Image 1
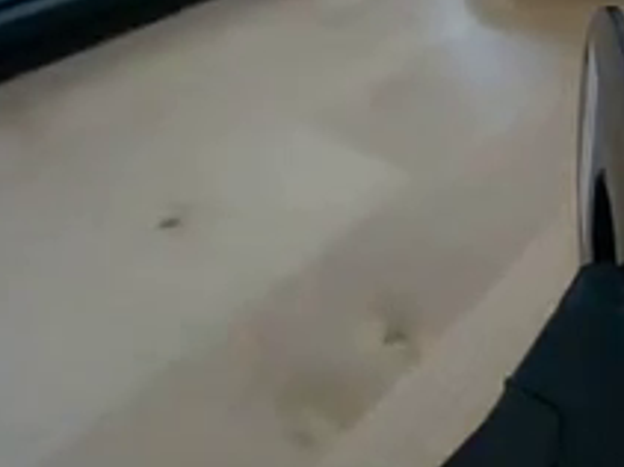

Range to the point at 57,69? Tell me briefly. Somewhere near 33.2 cm.
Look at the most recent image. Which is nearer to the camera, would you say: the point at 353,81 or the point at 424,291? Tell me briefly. Closer: the point at 424,291
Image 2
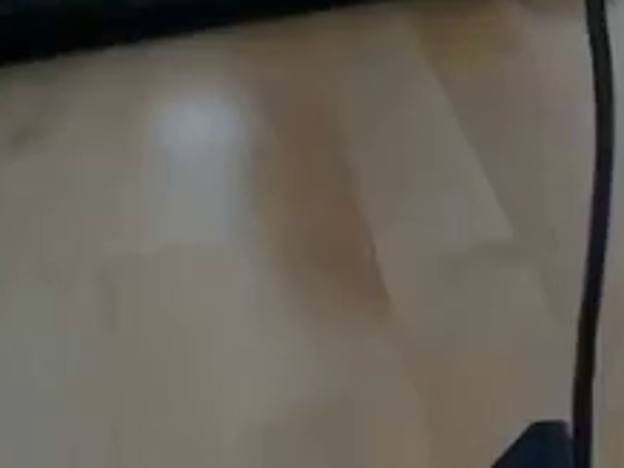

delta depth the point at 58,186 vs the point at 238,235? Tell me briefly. Looks like 5.2 cm.
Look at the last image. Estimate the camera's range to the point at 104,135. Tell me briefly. About 39.5 cm from the camera.
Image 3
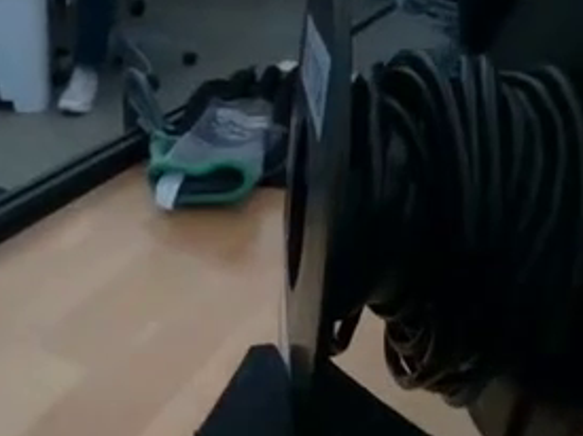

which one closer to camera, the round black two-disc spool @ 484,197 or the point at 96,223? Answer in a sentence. The round black two-disc spool @ 484,197 is nearer the lens.
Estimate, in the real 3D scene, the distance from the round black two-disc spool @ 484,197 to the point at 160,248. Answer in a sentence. I get 35.2 cm.
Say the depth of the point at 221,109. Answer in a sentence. The depth is 56.5 cm.
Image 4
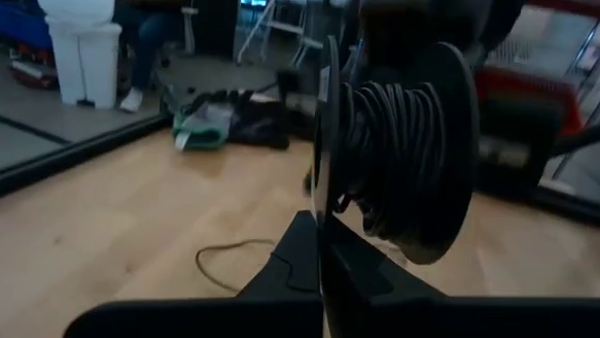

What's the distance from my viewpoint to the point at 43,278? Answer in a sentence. The point at 43,278 sits about 24.2 cm away.
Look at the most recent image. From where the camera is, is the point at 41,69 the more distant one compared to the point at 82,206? Yes
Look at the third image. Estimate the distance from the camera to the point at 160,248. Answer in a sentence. That's 43.0 cm.
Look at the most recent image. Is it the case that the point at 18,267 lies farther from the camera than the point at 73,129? No
